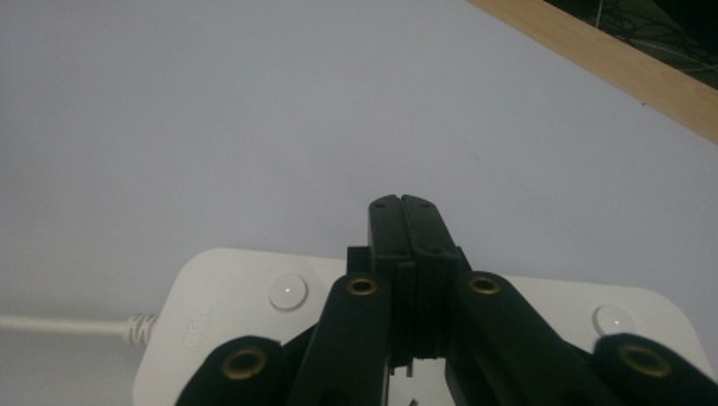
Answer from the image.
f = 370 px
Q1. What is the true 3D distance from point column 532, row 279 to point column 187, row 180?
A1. roughly 7.4 in

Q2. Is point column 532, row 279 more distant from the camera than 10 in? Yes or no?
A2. no

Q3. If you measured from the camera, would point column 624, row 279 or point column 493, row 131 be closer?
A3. point column 624, row 279

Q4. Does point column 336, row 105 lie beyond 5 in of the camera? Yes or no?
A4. yes

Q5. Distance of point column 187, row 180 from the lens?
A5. roughly 8.4 in

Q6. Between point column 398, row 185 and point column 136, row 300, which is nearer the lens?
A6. point column 136, row 300

